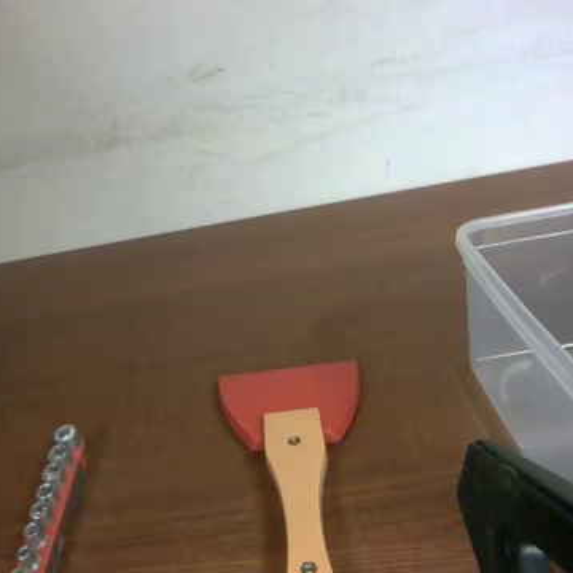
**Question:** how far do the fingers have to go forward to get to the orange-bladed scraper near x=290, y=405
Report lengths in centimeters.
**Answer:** 19.3 cm

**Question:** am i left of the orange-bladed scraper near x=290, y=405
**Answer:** yes

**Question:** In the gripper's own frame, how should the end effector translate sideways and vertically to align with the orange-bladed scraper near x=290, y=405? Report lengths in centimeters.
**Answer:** right by 4.5 cm, down by 14.1 cm

